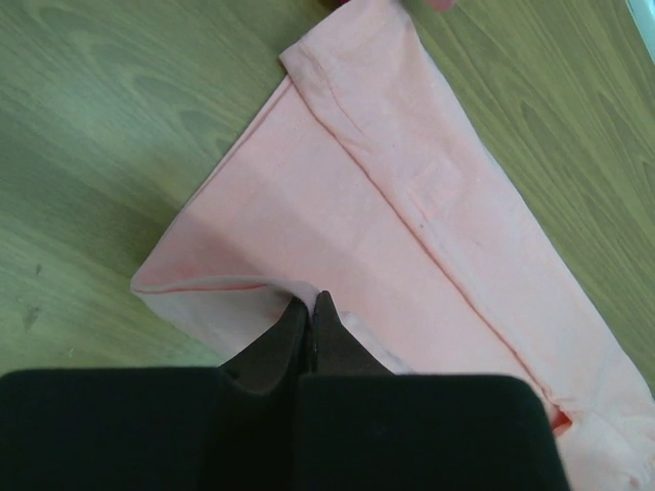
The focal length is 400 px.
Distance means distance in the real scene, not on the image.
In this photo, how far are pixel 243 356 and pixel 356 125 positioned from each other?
198 millimetres

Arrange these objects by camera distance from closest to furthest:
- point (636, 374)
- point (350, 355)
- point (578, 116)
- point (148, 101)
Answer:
point (350, 355) → point (148, 101) → point (578, 116) → point (636, 374)

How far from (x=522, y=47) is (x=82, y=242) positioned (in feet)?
1.06

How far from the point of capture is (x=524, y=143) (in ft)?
1.04

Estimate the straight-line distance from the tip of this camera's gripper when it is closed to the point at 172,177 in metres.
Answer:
0.12

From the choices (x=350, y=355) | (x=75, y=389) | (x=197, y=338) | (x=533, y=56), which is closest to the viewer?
(x=75, y=389)

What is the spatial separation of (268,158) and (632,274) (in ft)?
1.31

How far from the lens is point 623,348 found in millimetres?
428

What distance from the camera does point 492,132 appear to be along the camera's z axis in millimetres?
301

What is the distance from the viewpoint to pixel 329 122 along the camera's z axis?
0.24m

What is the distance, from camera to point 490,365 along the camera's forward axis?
34.6 centimetres

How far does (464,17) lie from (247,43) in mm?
155

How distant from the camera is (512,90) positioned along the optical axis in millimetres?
302

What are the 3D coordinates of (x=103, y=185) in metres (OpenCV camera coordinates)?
(-0.116, -0.033, 0.203)

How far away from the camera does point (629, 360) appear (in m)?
0.43

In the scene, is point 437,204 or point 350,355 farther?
point 437,204

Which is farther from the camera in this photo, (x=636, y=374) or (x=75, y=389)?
(x=636, y=374)

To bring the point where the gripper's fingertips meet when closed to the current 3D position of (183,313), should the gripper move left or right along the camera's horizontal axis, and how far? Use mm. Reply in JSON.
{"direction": "left", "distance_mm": 71}

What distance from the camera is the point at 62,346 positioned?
8.20 inches

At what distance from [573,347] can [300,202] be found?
1.037 ft

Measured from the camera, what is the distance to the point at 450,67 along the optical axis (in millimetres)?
276

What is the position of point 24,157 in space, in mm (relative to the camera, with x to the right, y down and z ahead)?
(-145, -44, 188)

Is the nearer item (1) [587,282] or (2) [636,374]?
(1) [587,282]

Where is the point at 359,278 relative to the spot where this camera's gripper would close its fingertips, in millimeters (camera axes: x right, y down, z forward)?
(27, 1, 126)

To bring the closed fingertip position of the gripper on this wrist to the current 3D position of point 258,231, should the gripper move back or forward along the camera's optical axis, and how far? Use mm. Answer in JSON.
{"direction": "forward", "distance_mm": 91}

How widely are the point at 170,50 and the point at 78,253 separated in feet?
0.38

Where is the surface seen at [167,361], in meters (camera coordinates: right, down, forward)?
(-0.095, 0.065, 0.232)
